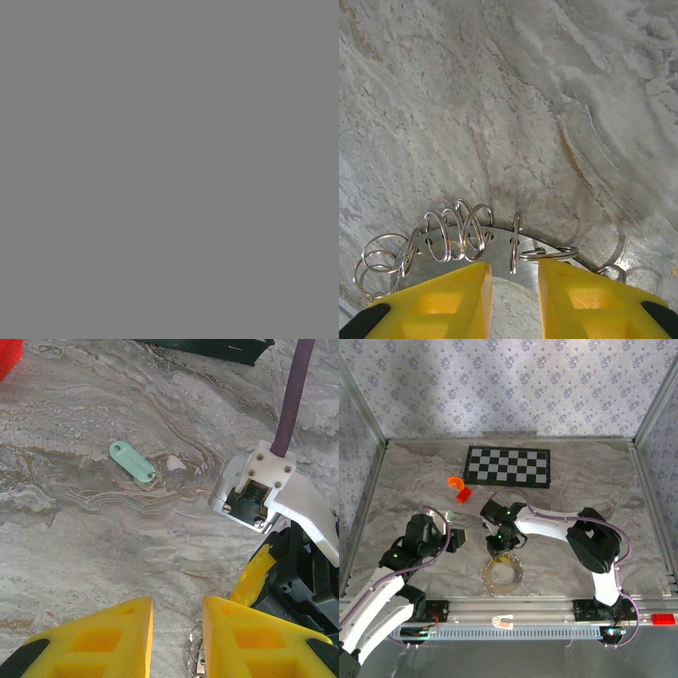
Prompt: How far is pixel (484,158) away from pixel (445,311)? Give it in inches. No need to be exact.
Response: It's about 2 in.

Prompt: How far off is pixel (360,119) from whoever took this picture? Give it in inches. No need to be exact.
Response: About 5 in.

Prompt: Distance from pixel (488,270) to pixel (441,213)? Give it in inches. No need to be exact.
Response: It comes to 2 in.

